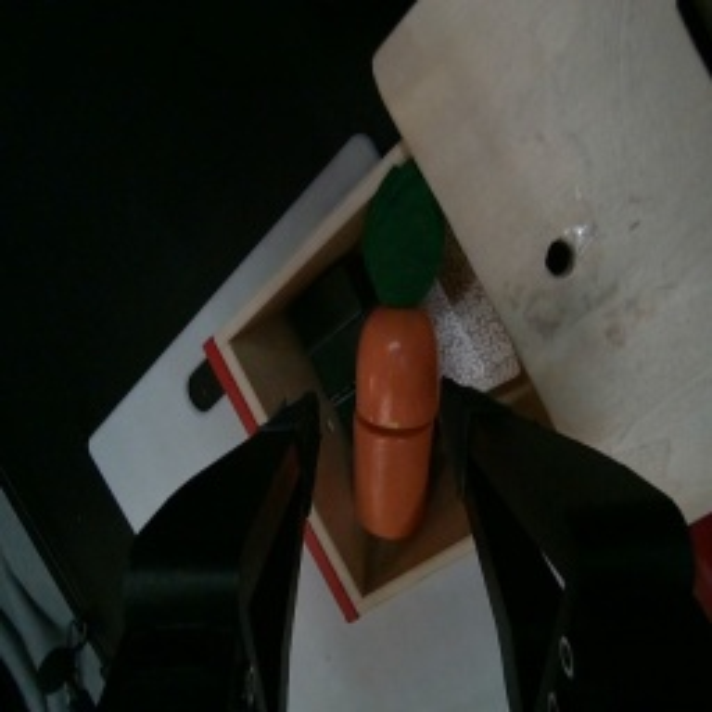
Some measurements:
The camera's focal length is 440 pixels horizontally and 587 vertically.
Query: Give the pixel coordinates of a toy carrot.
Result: [396, 418]
